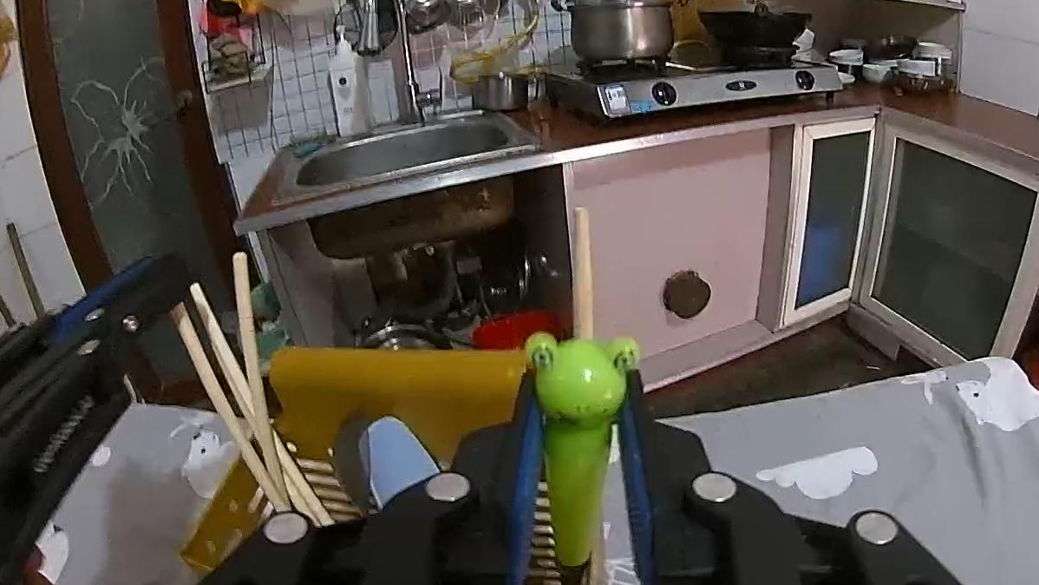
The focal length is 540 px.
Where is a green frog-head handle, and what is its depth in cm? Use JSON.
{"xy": [582, 383], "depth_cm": 11.0}
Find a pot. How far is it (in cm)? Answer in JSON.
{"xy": [616, 23], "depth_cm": 110.2}
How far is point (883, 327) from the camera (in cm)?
139.3
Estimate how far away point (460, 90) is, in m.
1.364
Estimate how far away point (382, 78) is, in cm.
129.1
